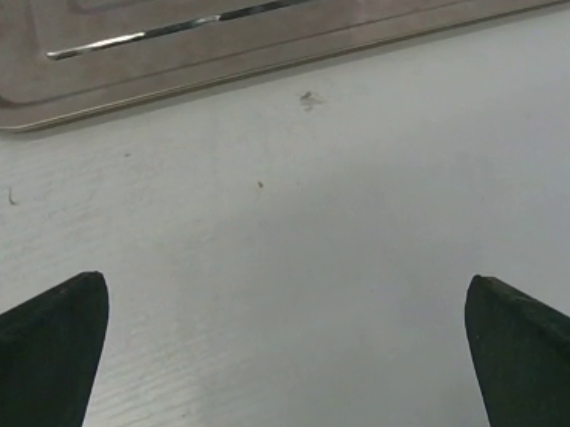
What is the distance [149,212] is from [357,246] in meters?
0.093

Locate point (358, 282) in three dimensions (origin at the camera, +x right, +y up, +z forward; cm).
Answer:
(3.2, -3.0, 26.2)

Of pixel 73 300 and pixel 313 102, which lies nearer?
pixel 73 300

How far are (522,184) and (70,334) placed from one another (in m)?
0.221

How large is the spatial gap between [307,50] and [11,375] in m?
0.234

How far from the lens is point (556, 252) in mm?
267

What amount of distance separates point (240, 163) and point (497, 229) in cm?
12.0

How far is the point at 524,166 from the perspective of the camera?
0.283m

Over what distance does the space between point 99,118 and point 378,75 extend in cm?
13.6

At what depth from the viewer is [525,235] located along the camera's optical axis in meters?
0.270

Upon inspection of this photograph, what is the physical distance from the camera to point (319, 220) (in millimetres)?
272

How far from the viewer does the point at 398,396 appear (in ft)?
0.801

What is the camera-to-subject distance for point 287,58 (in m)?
0.299

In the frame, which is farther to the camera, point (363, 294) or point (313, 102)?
point (313, 102)

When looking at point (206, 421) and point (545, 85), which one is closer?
point (206, 421)

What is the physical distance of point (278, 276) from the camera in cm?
26.2

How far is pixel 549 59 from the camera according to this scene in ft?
1.002

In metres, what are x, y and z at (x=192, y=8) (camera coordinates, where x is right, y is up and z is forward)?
(-0.047, 0.105, 0.313)

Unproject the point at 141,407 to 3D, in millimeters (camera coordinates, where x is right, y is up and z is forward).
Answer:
(-57, -77, 242)

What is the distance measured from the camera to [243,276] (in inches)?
10.32

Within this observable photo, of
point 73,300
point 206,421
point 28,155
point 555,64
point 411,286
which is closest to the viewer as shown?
point 73,300

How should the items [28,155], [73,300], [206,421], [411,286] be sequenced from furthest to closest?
[28,155], [411,286], [206,421], [73,300]
